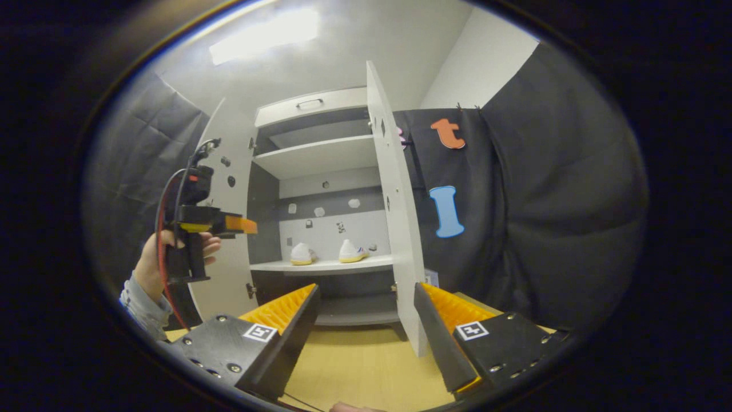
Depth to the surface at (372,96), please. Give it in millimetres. Estimated at 418 mm.
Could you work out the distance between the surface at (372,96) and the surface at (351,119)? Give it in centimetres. That's roughly 28.6 cm.
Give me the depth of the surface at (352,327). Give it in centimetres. Somewhere near 54.4 cm.
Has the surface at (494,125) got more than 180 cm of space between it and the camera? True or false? false
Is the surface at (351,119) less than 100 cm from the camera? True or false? true
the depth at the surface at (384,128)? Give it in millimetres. That's 332 mm.
